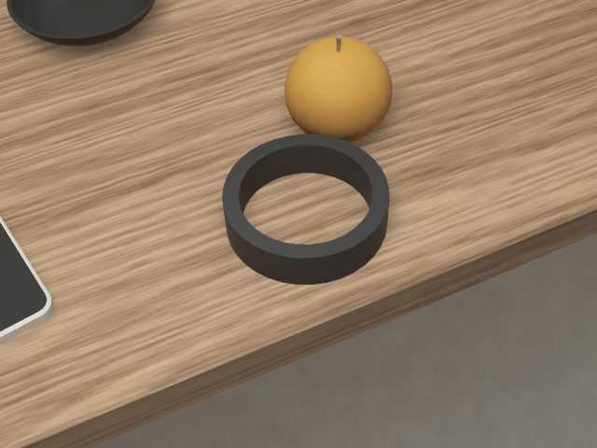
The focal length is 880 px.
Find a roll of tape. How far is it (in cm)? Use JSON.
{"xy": [306, 161], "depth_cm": 53.2}
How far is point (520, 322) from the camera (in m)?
1.54
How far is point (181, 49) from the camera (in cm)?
62.3
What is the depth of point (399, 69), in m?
0.60
